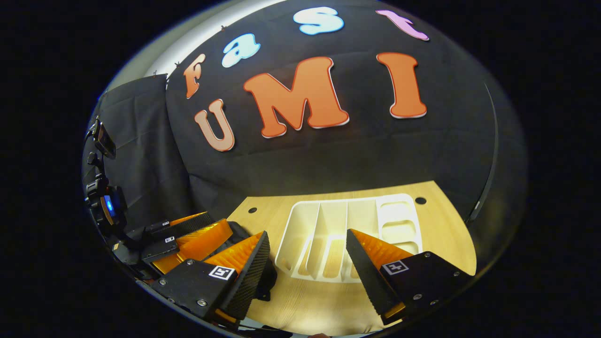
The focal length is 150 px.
Distance of the schoolbag at (272,280) from the lens? Give it in centimetres.
Answer: ~33.8 cm
Which is closer: the spot at (417,120), the white organizer tray at (394,221)?
Answer: the white organizer tray at (394,221)
Depth reading at the spot at (346,80)? Give it in centimetres.
Answer: ~39.4 cm
